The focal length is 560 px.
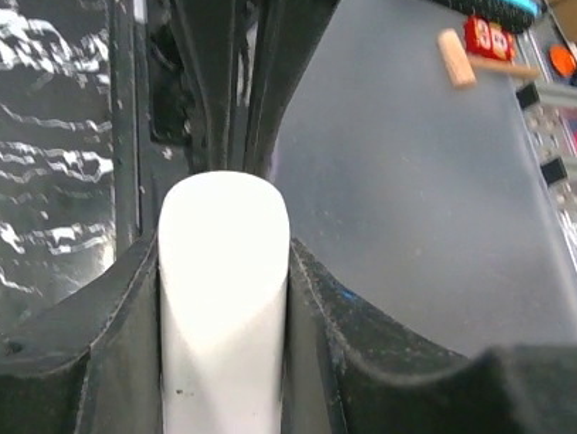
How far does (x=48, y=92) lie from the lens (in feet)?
1.460

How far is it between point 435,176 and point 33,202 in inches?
16.40

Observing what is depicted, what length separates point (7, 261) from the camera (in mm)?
387

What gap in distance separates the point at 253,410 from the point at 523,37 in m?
0.817

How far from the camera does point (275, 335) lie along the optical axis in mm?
122

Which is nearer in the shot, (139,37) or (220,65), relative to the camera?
(220,65)

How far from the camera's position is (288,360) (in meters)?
0.127

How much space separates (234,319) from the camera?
0.382 ft

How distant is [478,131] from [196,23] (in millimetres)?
598

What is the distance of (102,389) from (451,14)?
0.776 m

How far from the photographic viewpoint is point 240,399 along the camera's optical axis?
0.125 m

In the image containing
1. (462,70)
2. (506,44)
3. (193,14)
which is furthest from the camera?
(506,44)

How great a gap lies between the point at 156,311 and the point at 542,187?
676 millimetres

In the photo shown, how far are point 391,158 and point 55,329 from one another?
54.9 cm

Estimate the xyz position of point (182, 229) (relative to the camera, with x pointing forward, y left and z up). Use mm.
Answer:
(115, 22, -2)

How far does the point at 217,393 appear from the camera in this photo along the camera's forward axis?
4.88 inches

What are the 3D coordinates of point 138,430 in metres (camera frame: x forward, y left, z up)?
(0.097, 0.026, -0.037)

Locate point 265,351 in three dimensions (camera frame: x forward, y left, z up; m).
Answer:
(0.121, 0.005, -0.028)

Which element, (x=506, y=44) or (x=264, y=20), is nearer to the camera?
(x=264, y=20)

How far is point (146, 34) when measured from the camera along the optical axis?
512 mm

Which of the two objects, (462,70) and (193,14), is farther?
(462,70)

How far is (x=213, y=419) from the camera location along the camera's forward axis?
0.130 metres

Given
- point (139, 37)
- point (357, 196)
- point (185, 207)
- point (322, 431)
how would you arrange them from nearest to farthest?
point (322, 431) < point (185, 207) < point (139, 37) < point (357, 196)
